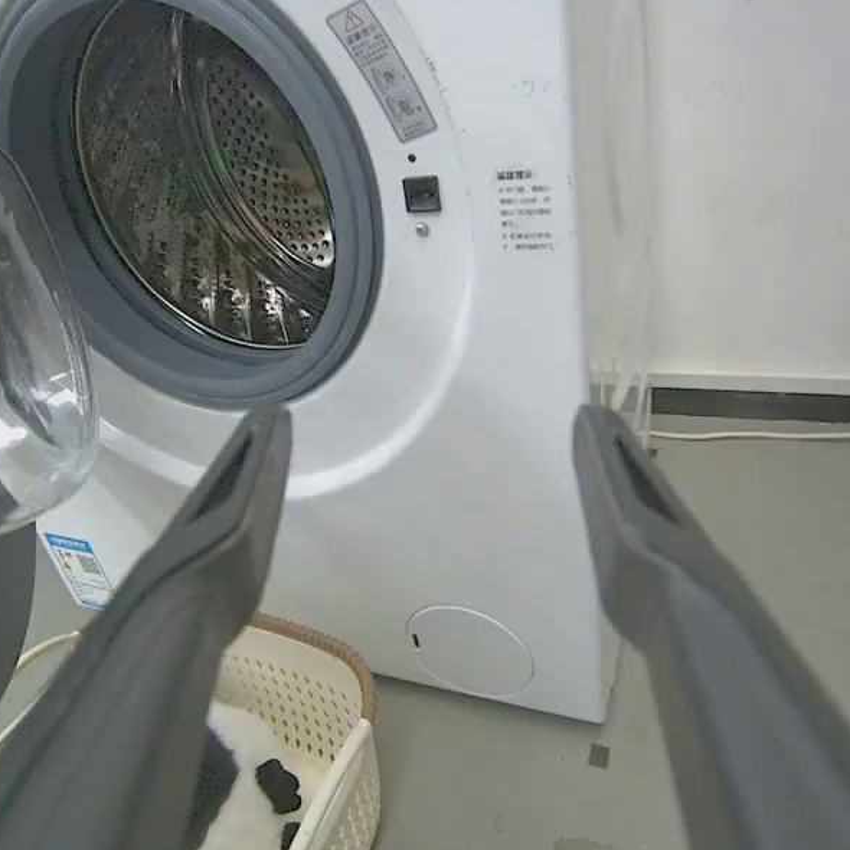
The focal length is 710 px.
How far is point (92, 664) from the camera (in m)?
0.070
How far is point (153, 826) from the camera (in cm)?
6.4
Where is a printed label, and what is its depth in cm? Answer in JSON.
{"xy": [355, 26], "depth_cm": 39.6}
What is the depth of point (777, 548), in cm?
77.1
